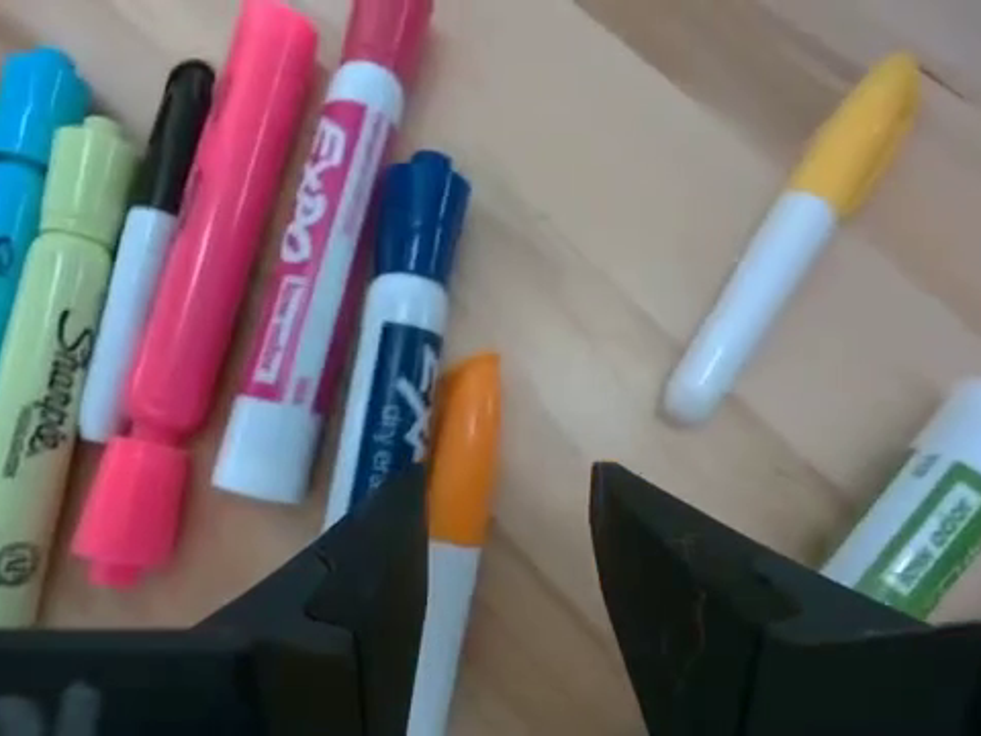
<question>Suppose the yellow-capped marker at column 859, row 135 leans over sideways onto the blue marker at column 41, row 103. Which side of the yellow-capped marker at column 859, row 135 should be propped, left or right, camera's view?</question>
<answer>Left.</answer>
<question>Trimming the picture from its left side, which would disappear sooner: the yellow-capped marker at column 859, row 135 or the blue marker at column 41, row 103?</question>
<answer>The blue marker.</answer>
